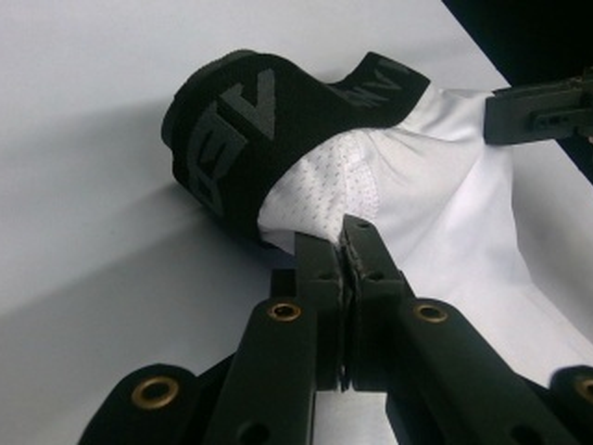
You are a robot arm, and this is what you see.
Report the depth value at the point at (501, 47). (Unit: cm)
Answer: Somewhere near 42.8 cm.
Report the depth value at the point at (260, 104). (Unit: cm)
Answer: Somewhere near 10.0 cm.
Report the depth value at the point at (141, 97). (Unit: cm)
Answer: Somewhere near 16.3 cm.
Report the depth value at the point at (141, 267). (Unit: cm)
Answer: Somewhere near 12.8 cm.
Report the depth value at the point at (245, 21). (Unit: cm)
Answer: Somewhere near 22.3 cm.
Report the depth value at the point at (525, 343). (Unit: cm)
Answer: Somewhere near 21.2 cm.
